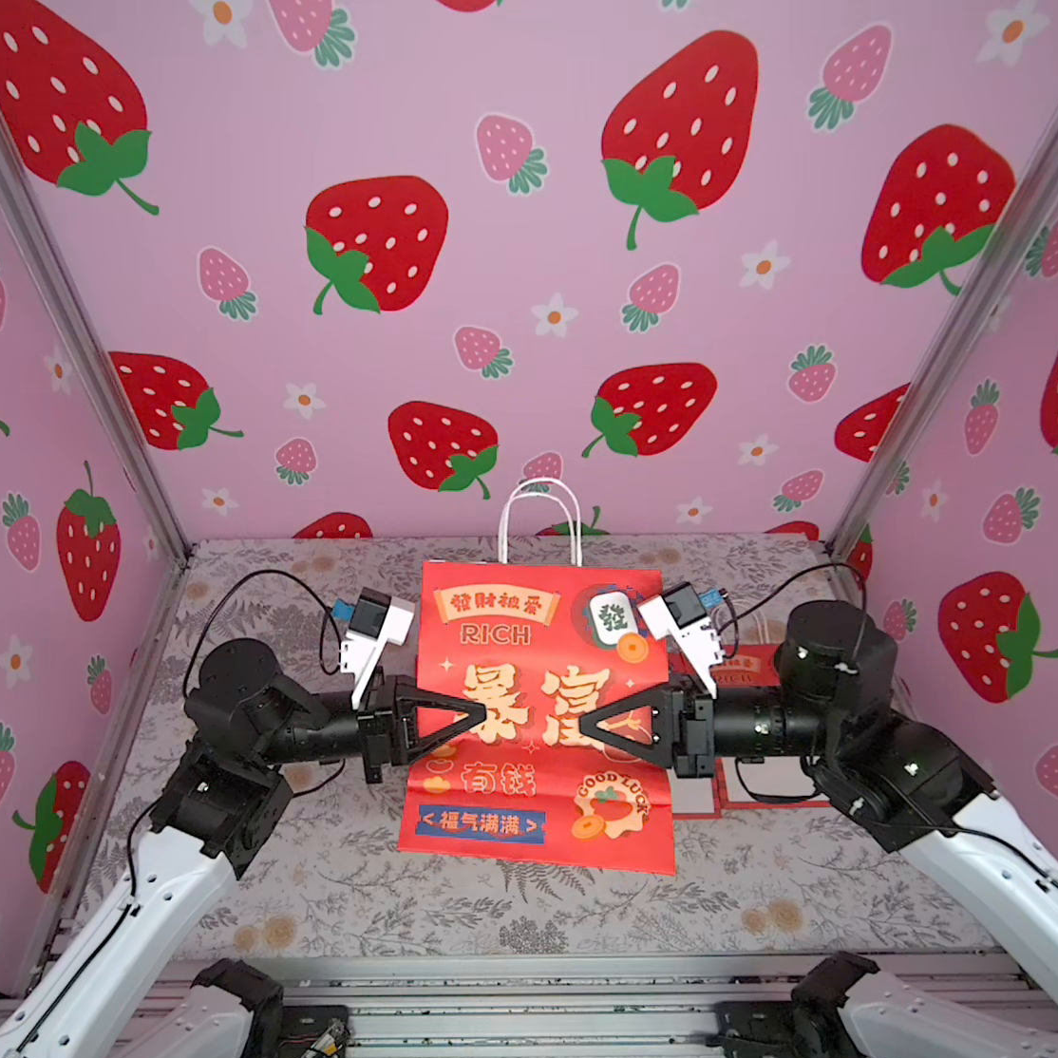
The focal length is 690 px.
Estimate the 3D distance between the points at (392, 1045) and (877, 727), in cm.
60.8
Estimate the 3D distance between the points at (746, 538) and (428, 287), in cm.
71.5
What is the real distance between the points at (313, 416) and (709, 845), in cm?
84.4
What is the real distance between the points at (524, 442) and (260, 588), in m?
0.51
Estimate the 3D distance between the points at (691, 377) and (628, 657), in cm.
63.1
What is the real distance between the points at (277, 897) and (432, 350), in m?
0.76
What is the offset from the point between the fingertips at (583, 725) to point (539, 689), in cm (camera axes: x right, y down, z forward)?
-3.7, -3.0, -0.3
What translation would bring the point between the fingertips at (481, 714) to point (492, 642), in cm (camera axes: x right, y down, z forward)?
0.9, -6.2, -1.1
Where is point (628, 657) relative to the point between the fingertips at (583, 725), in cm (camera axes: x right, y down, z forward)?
3.6, -5.7, -0.8
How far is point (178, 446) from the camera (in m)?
1.11
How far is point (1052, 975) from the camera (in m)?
0.43
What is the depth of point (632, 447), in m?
1.13
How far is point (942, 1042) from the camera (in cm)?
55.2
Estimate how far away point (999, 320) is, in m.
0.91
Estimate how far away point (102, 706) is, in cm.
103.0
